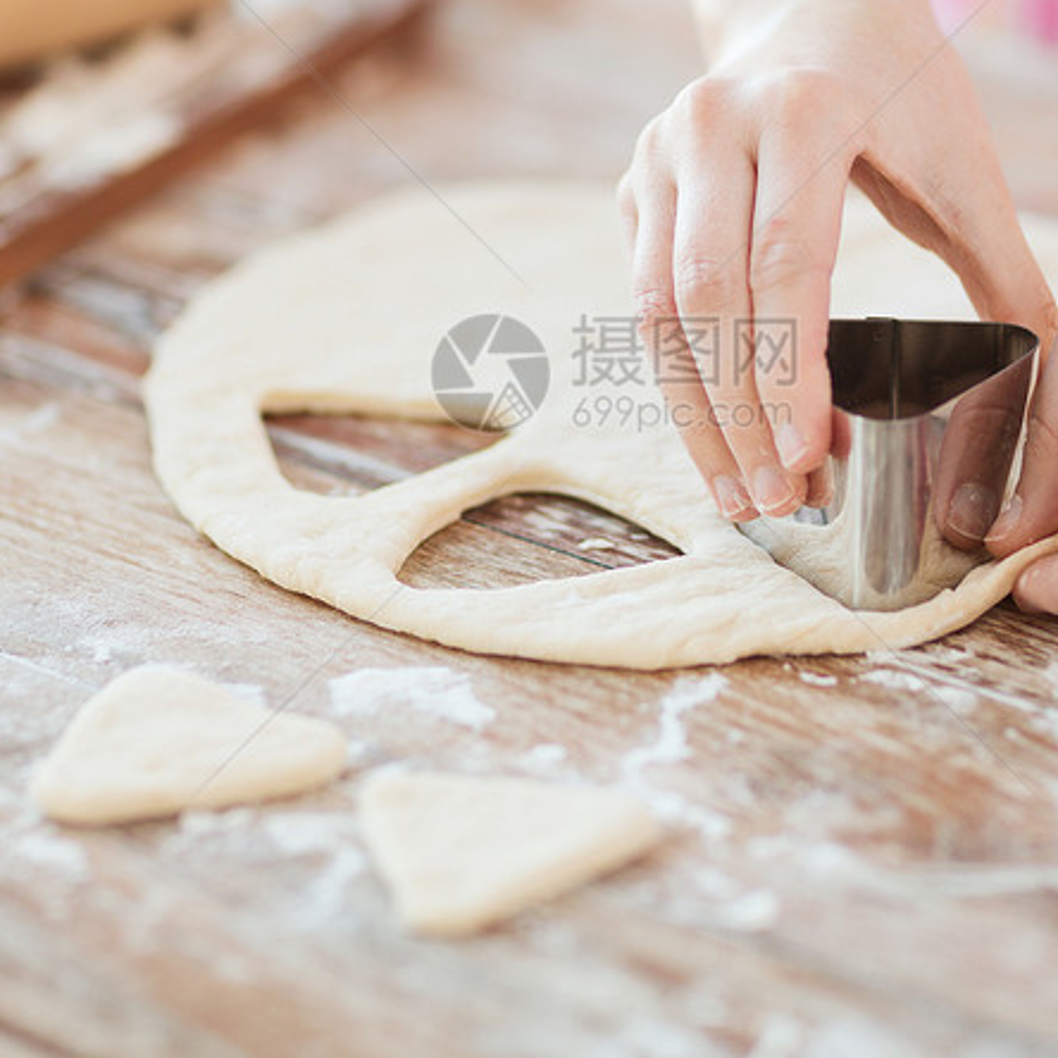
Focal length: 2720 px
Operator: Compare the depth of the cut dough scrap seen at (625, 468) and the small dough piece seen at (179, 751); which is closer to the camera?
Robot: The small dough piece, by the look of it.
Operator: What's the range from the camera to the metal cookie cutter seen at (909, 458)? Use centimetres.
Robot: The metal cookie cutter seen at (909, 458) sits about 61.9 centimetres away.
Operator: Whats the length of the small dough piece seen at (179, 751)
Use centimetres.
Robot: I'd put the small dough piece seen at (179, 751) at 6.8 centimetres.
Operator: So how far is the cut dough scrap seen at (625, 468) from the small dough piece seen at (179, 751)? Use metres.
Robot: Roughly 0.156 metres.
